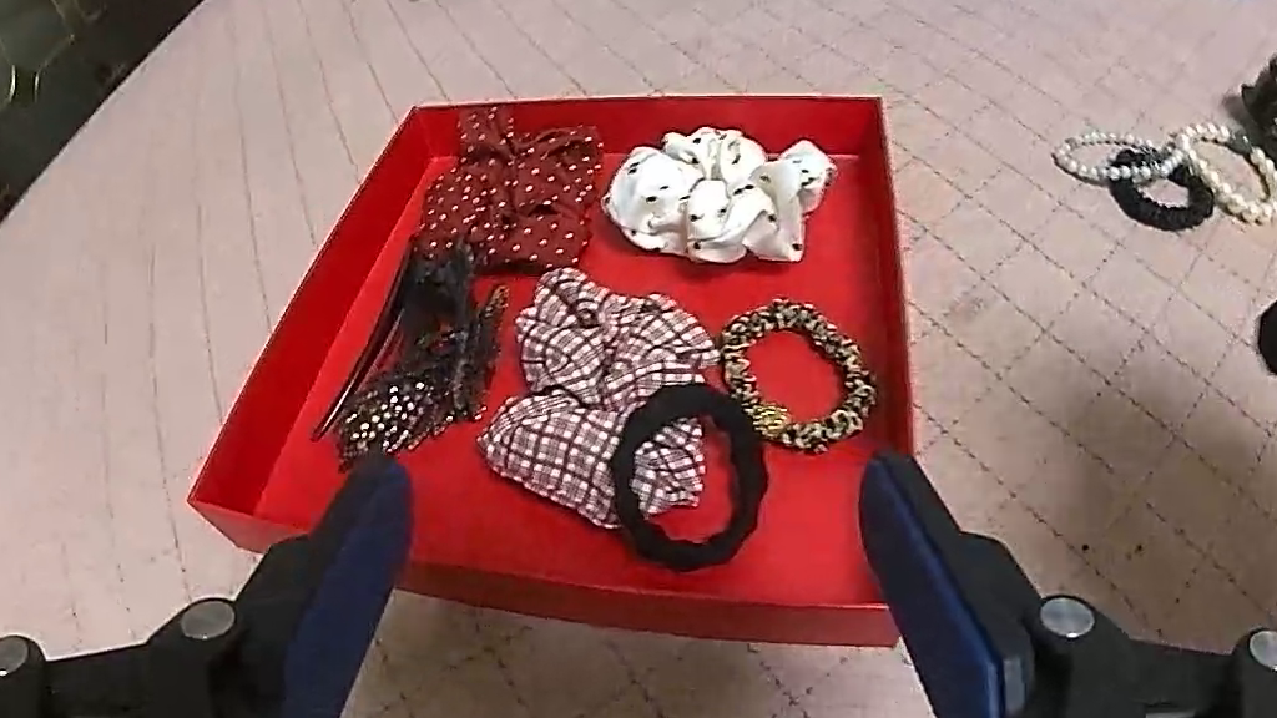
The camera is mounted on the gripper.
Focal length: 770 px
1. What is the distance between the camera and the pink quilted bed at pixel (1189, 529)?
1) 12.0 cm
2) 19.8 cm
2
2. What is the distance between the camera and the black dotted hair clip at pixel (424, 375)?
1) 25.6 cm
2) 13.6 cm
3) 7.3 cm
1
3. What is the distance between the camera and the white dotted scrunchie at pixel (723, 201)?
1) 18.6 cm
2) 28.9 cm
2
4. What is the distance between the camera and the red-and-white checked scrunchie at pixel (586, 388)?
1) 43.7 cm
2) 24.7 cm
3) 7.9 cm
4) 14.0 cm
2
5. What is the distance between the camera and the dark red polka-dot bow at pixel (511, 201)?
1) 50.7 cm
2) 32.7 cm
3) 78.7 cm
2
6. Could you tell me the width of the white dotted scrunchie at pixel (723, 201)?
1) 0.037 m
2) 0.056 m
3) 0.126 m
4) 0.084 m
4
